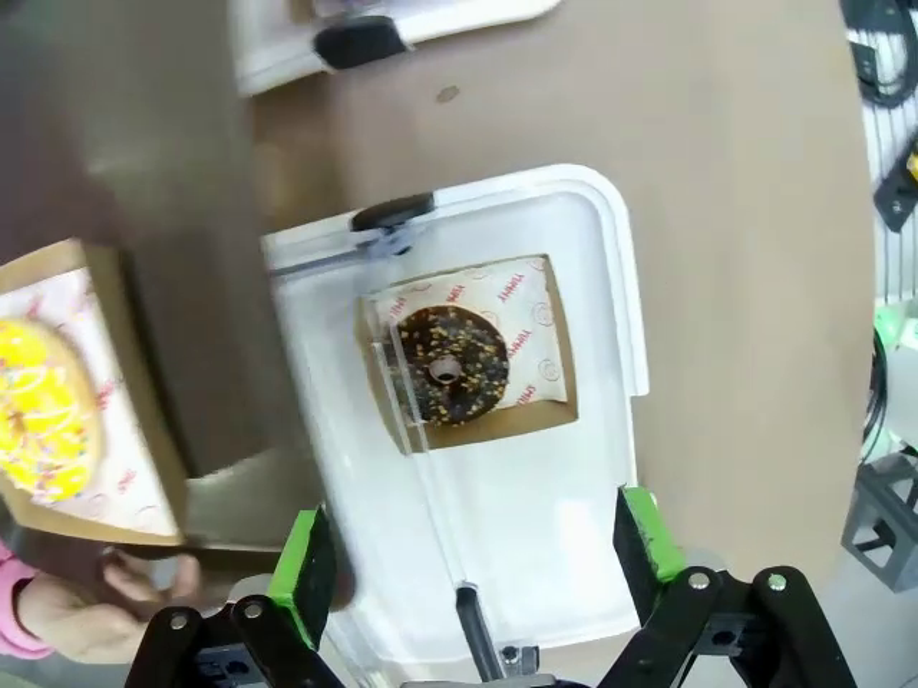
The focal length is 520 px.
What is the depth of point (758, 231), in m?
0.357
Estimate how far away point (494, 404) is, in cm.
38.3
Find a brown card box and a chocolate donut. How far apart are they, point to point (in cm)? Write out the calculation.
Brown card box: pixel (537, 416), depth ≈ 39.2 cm
Chocolate donut: pixel (456, 359), depth ≈ 36.8 cm
Offset across the image ≈ 7.6 cm
Depth offset = 39.2 - 36.8 = 2.4 cm
Distance = sqrt(offset across the image^2 + depth offset^2) = sqrt(7.6^2 + 2.4^2) = 8.0 cm
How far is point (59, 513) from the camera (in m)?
0.195
